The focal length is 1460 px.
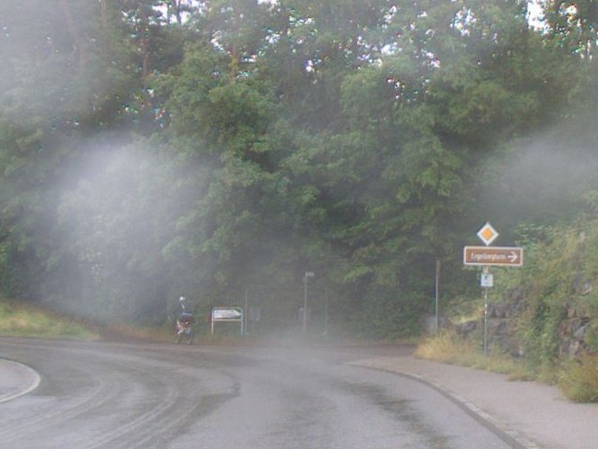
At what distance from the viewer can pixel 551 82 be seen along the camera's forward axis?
57384mm

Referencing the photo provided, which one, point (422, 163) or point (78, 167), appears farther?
point (78, 167)

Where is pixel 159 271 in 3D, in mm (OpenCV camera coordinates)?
(-5772, 1871, 61672)

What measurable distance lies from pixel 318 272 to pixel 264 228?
8.72 ft

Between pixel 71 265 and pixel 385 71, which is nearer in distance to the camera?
pixel 385 71

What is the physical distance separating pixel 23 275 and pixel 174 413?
176ft

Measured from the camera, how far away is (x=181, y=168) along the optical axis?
2338 inches

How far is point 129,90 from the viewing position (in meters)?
71.7

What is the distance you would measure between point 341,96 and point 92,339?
14.0 metres

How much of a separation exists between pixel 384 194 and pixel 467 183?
3569mm

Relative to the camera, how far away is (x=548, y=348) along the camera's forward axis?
30.5m

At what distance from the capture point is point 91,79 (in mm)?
71729

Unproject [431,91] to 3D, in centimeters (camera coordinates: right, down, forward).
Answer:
(511, -484, 5603)

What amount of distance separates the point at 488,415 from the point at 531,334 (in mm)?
12362

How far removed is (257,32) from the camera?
6293 centimetres

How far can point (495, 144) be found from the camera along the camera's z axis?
5552 centimetres

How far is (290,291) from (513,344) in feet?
75.1

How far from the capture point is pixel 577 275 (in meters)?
30.7

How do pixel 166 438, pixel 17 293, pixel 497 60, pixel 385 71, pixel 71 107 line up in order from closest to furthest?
pixel 166 438 → pixel 385 71 → pixel 497 60 → pixel 71 107 → pixel 17 293

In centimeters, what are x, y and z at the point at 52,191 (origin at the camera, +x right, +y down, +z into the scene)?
(-1152, -146, 7007)

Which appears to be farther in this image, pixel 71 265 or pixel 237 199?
pixel 71 265

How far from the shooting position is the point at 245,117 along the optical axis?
5975 centimetres

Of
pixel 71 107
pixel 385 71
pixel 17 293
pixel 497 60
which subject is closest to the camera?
pixel 385 71
